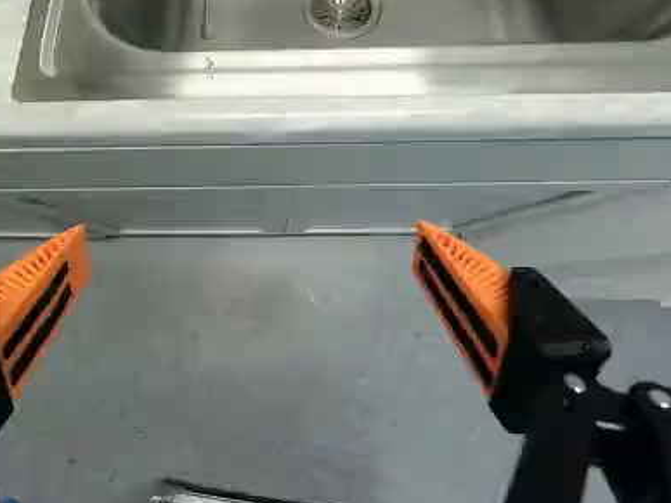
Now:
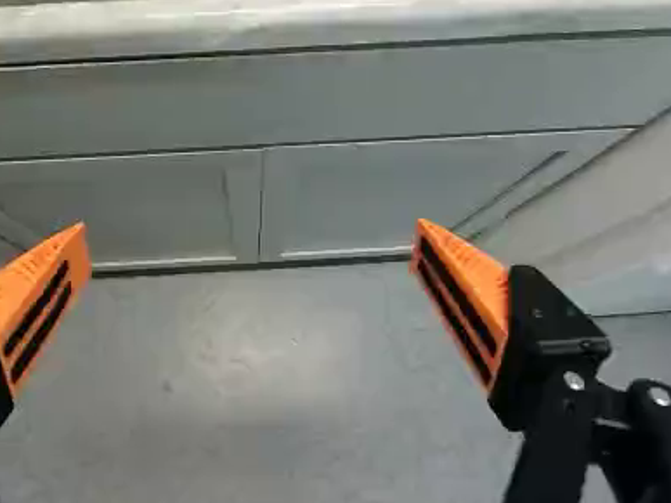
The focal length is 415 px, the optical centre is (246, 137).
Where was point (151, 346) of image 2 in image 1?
[182, 300]
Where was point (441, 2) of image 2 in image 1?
[489, 114]
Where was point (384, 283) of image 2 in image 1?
[399, 257]
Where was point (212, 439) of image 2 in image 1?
[235, 382]
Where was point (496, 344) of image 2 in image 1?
on the gripper
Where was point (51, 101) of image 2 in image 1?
[102, 166]
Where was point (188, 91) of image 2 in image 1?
[230, 162]
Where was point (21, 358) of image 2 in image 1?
on the gripper
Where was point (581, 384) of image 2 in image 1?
on the gripper
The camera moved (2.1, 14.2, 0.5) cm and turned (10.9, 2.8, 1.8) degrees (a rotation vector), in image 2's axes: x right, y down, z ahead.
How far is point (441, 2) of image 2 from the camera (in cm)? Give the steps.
Same point in image 1: (489, 114)
Lens distortion: small
Without the rotation = (489, 114) rotated by (-10.9, -2.8, -1.8) degrees = (464, 186)
Parallax in y = 186 - 2 = 184 px
Pixels from centre = 186 - 137 = 49 px
Depth = (focal length · move down - pixels from centre · move ahead) / parallax = (415 · 14.2 - 49 · 0.5) / 184 = (5893 - 24.5) / 184 = 5868.5 / 184 = 31.9 cm
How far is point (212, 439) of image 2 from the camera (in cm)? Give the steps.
Same point in image 1: (235, 382)
Lens distortion: small
Without the rotation = (235, 382) rotated by (-10.9, -2.8, -1.8) degrees = (222, 505)
Parallax in y = 505 - 439 = 66 px
Pixels from centre = 505 - 137 = 368 px
Depth = (focal length · move down - pixels from centre · move ahead) / parallax = (415 · 14.2 - 368 · 0.5) / 66 = (5893 - 184) / 66 = 5709 / 66 = 86.5 cm
